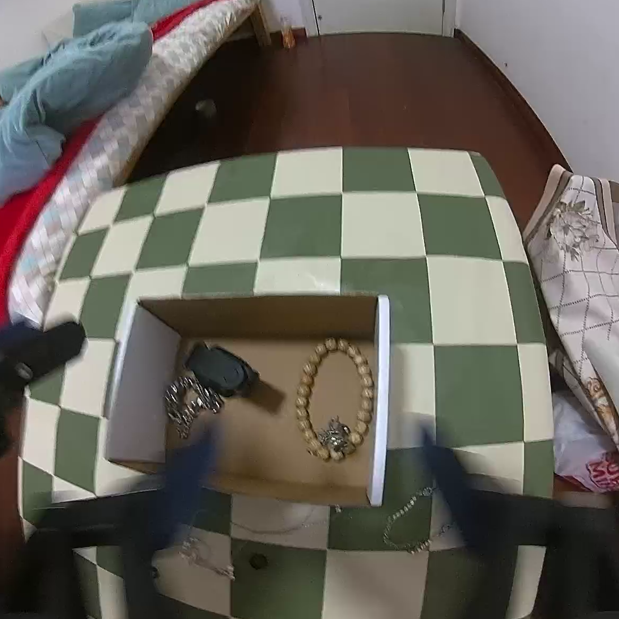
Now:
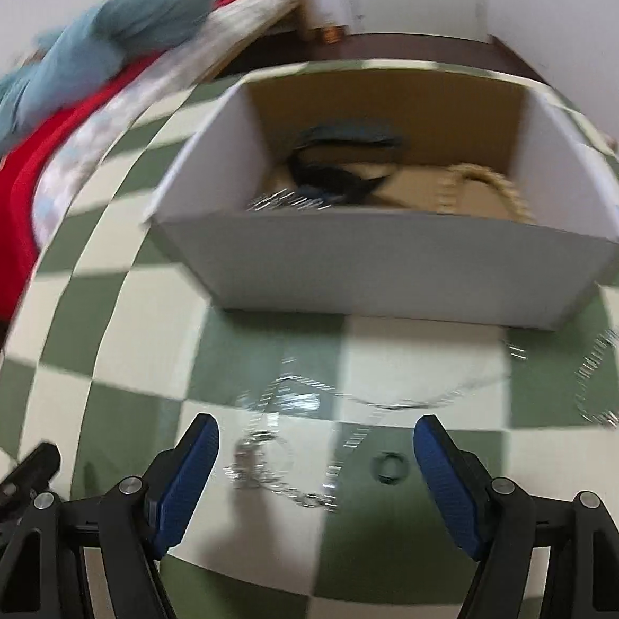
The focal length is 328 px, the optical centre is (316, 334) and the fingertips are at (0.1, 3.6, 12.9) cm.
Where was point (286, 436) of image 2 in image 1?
[205, 540]
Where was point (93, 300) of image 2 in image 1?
[81, 436]
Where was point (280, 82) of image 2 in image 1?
[170, 302]
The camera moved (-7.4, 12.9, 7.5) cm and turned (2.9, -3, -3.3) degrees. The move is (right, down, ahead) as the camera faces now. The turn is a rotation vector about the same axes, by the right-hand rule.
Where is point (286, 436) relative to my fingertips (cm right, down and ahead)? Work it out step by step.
In image 1: (205, 540)
Lens distortion: too large to triangulate
Depth ~ 13.6 cm
Right of the camera ~ -1.3 cm
Down from the camera ~ 4.4 cm
From the fingertips = (right, down, depth) - fingertips = (-1.3, 4.4, 13.6) - (0.1, 3.6, 12.9) = (-1.4, 0.8, 0.7) cm
Between the fingers? yes
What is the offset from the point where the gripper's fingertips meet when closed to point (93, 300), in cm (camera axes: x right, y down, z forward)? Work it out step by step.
In image 1: (81, 436)
Lens distortion: too large to triangulate
Depth ~ 19.2 cm
Right of the camera ~ -15.8 cm
Down from the camera ~ -2.4 cm
From the fingertips = (right, down, depth) - fingertips = (-15.8, -2.4, 19.2) - (0.1, 3.6, 12.9) = (-15.9, -6.0, 6.3) cm
Between the fingers? no
